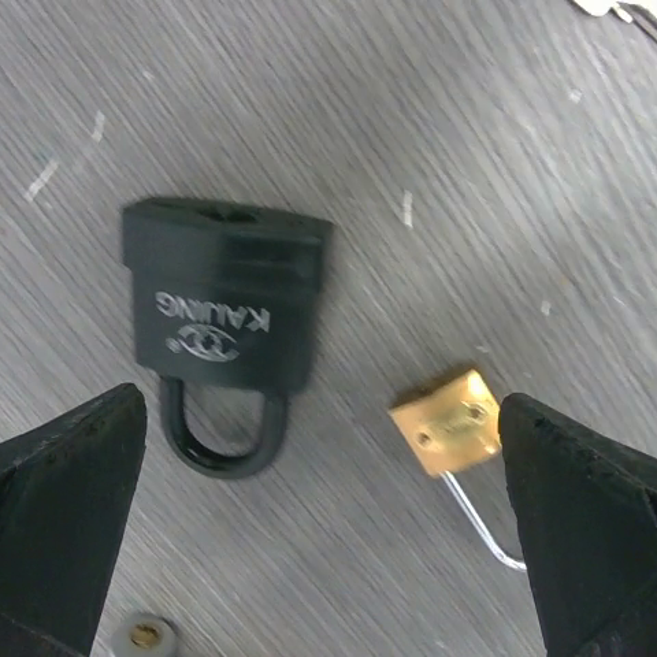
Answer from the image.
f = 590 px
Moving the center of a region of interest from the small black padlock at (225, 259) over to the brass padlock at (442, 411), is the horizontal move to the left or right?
right
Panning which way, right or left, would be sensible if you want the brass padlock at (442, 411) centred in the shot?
right
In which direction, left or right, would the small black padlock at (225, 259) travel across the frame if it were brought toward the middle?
right
